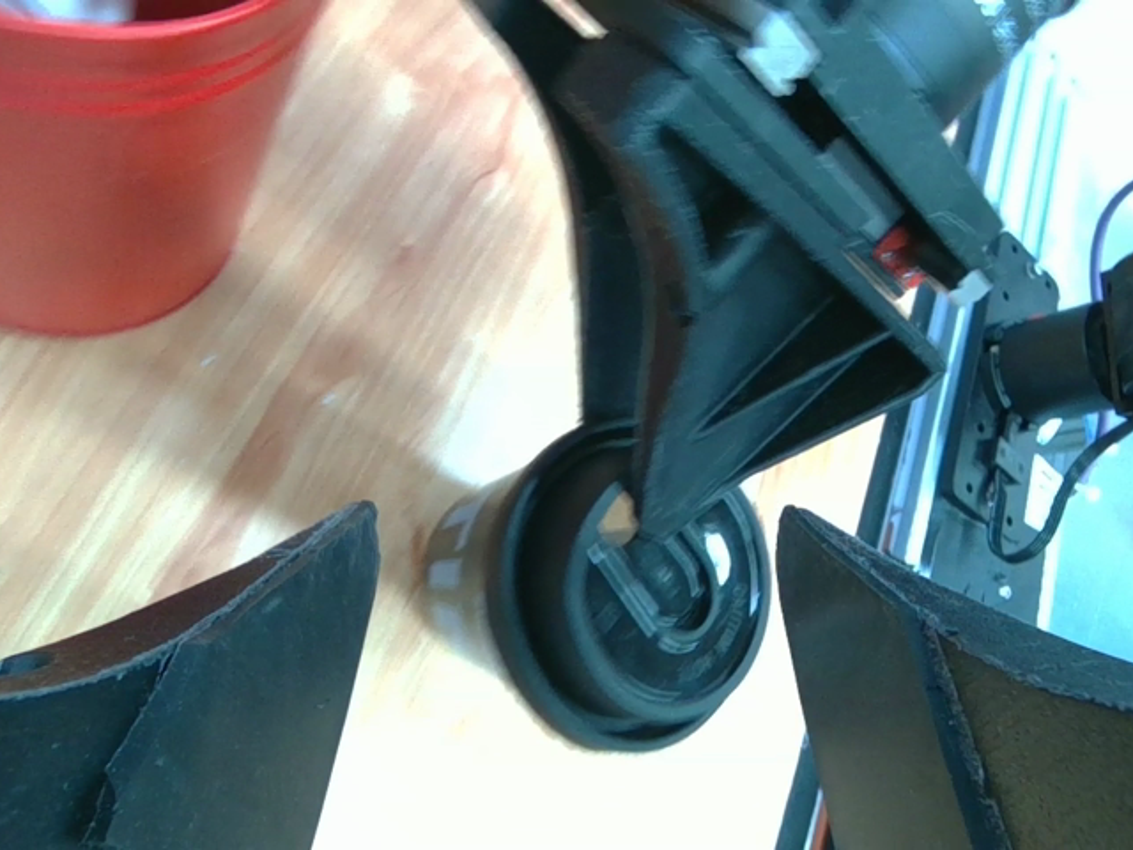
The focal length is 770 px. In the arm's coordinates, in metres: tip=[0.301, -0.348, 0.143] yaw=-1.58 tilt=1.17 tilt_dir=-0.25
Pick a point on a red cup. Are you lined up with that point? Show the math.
Red cup: pixel (41, 149)
Going straight down, the gripper lands at: (490, 542)
Gap right in the picture ~ -0.098 m
Gap up in the picture ~ 0.062 m
Picture right, in the arm's axes = (cos(yaw), sin(yaw)) = (cos(-1.58), sin(-1.58)) = (-0.009, -1.000)
Picture up, in the arm's axes = (-sin(yaw), cos(yaw)) = (1.000, -0.009)
Move = gap right * picture right + gap up * picture up = -0.098 * (-0.009, -1.000) + 0.062 * (1.000, -0.009) = (0.063, 0.097) m
New position = tip + move = (0.301, -0.348) + (0.063, 0.097) = (0.364, -0.251) m
Length of the move = sqrt(0.063**2 + 0.097**2) = 0.116 m
Lined up (within 0.02 m)? 0.116 >= 0.02, so no
